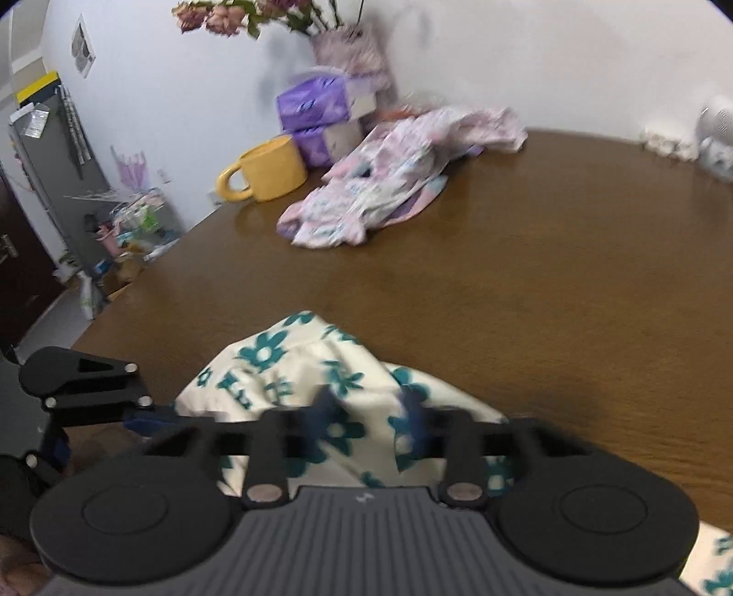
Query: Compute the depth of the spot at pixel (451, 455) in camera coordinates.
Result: Its depth is about 7.3 cm.
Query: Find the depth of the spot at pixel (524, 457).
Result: 6.4 cm, roughly.
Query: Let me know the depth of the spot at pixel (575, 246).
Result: Estimated at 24.7 cm.
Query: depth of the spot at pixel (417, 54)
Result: Its depth is about 51.5 cm.
